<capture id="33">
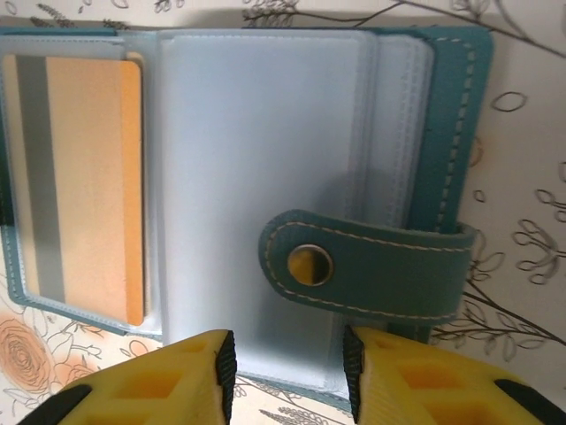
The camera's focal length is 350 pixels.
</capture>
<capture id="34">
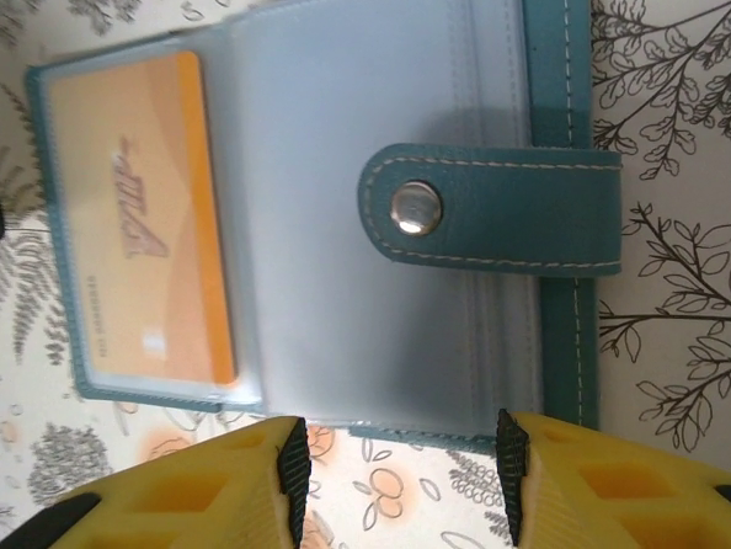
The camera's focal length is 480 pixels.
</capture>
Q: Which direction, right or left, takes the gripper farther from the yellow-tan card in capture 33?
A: right
